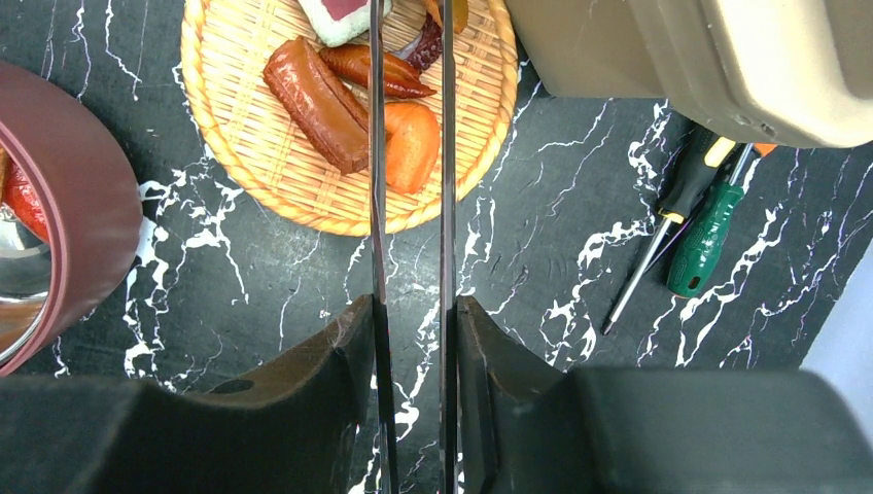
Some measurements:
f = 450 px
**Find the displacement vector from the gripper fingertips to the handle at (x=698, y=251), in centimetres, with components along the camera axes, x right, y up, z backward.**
19.3, 1.8, -16.5

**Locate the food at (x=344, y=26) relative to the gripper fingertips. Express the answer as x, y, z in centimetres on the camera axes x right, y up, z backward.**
-3.9, 13.0, -7.2

